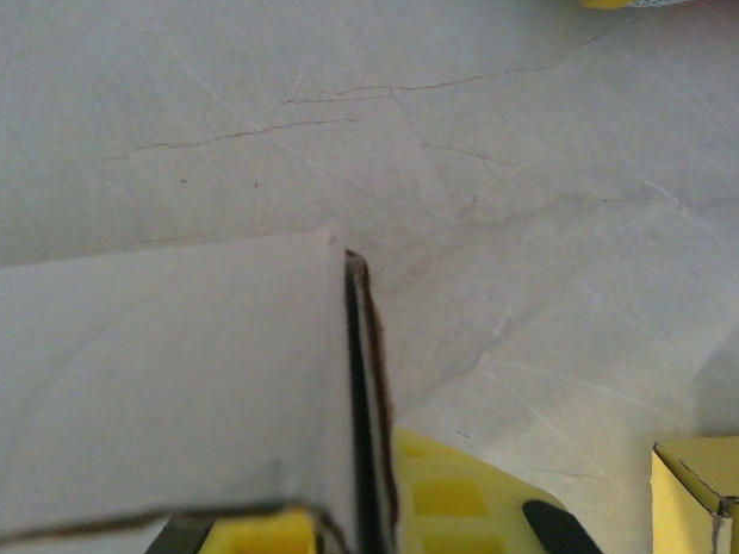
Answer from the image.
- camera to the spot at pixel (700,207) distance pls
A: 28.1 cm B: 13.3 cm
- B
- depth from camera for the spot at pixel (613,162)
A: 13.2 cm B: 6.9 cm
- A
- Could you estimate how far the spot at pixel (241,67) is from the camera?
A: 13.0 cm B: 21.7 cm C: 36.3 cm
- A
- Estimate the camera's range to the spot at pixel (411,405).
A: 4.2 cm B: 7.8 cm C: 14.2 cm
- C
